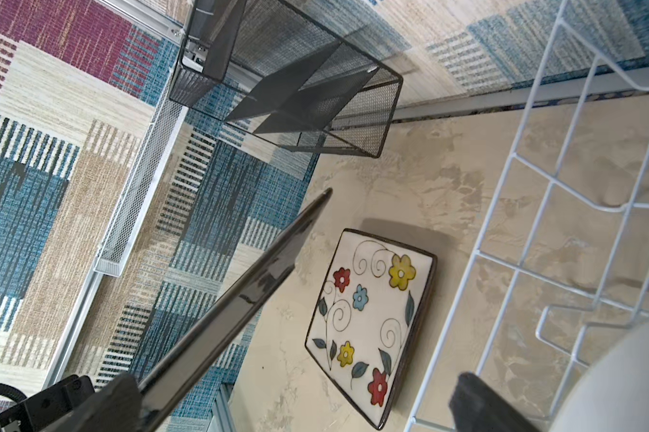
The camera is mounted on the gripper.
### fingers to the flowered square plate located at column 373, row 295 how far
Reply in plain English.
Approximately 40.1 centimetres.

